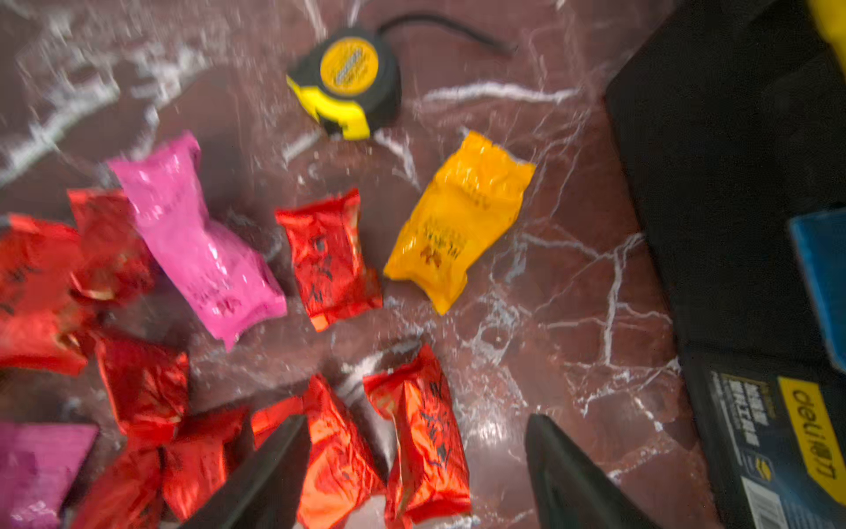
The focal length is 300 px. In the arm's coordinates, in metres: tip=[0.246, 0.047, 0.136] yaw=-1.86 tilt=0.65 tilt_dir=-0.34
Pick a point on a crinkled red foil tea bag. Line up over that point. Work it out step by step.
Crinkled red foil tea bag: at (336, 281)
Going straight down, the gripper lands at: (411, 380)
Gap right in the image ≈ -0.050 m
Gap up in the image ≈ 0.055 m
Image right, in the arm's axes = (cos(yaw), sin(yaw)) = (cos(-1.86), sin(-1.86)) = (-0.285, -0.958)
Image up, in the arm's axes = (-sin(yaw), cos(yaw)) = (0.958, -0.285)
Move = gap right × image right + gap up × image up = -0.050 × (-0.285, -0.958) + 0.055 × (0.958, -0.285) = (0.067, 0.032) m
New position = tip + move = (0.246, 0.047) + (0.067, 0.032) = (0.313, 0.079) m
Length of the move = √(0.067² + 0.032²) = 0.074 m
Already lined up (within 0.02 m)? 0.074 ≥ 0.02, so no
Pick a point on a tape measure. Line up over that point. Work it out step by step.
Tape measure: at (345, 83)
Going straight down, the gripper lands at: (411, 380)
Gap right in the image ≈ -0.048 m
Gap up in the image ≈ 0.183 m
Image right, in the arm's axes = (cos(yaw), sin(yaw)) = (cos(-1.86), sin(-1.86)) = (-0.285, -0.958)
Image up, in the arm's axes = (-sin(yaw), cos(yaw)) = (0.958, -0.285)
Move = gap right × image right + gap up × image up = -0.048 × (-0.285, -0.958) + 0.183 × (0.958, -0.285) = (0.189, -0.006) m
New position = tip + move = (0.246, 0.047) + (0.189, -0.006) = (0.435, 0.041) m
Length of the move = √(0.189² + (-0.006)²) = 0.189 m
Already lined up (within 0.02 m)? 0.189 ≥ 0.02, so no
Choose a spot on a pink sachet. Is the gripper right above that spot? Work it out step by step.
Pink sachet: at (218, 272)
Going straight down, the gripper lands at: (411, 380)
Gap right in the image ≈ -0.121 m
Gap up in the image ≈ 0.059 m
Image right, in the arm's axes = (cos(yaw), sin(yaw)) = (cos(-1.86), sin(-1.86)) = (-0.285, -0.958)
Image up, in the arm's axes = (-sin(yaw), cos(yaw)) = (0.958, -0.285)
Move = gap right × image right + gap up × image up = -0.121 × (-0.285, -0.958) + 0.059 × (0.958, -0.285) = (0.091, 0.099) m
New position = tip + move = (0.246, 0.047) + (0.091, 0.099) = (0.337, 0.146) m
Length of the move = √(0.091² + 0.099²) = 0.134 m
Lined up (within 0.02 m)? 0.134 ≥ 0.02, so no
